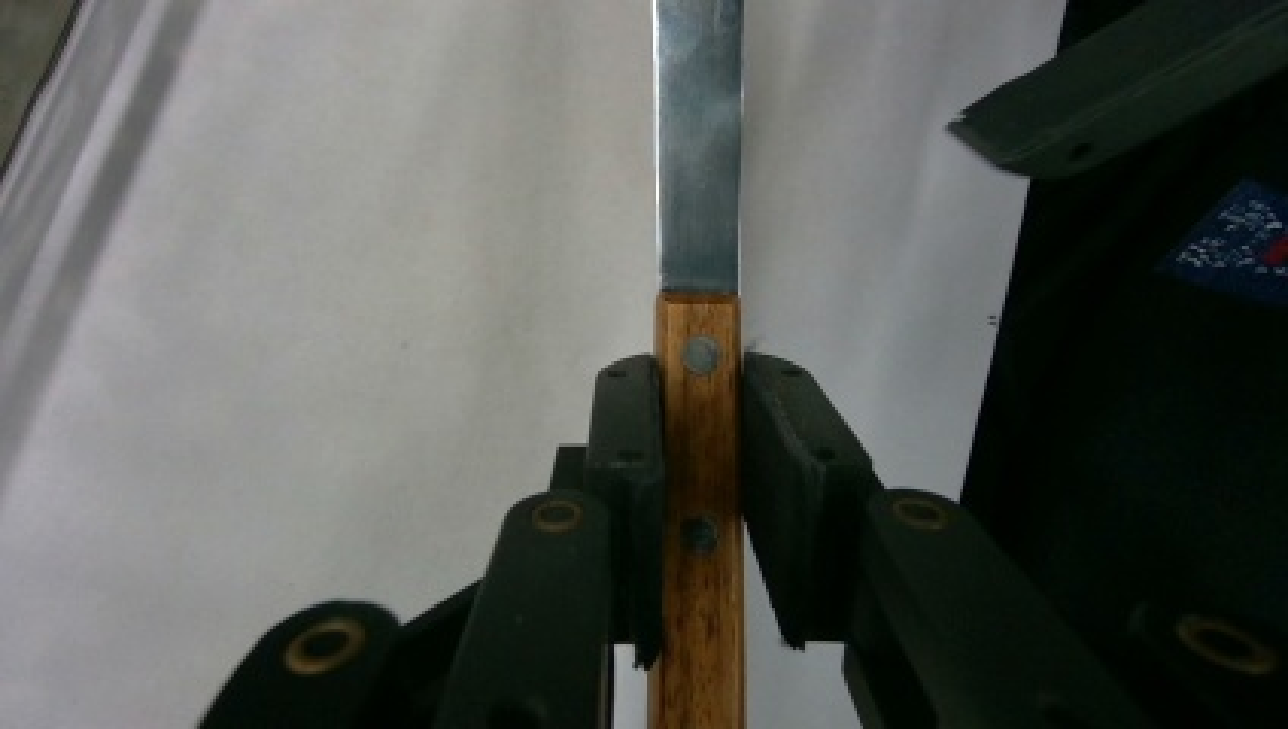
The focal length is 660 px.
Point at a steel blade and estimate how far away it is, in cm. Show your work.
Location: (703, 220)
Edge pixels: (657, 145), (739, 145)
Size in pixels = 739 - 657 = 82 px
True size: about 1.1 cm
Distance = focal length * true size / size in pixels = 660 * 1.1 / 82 = 8.9 cm
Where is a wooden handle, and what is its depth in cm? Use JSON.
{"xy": [694, 678], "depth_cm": 8.4}
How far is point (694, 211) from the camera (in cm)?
9.0
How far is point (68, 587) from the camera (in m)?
0.15
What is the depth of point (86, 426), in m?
0.15
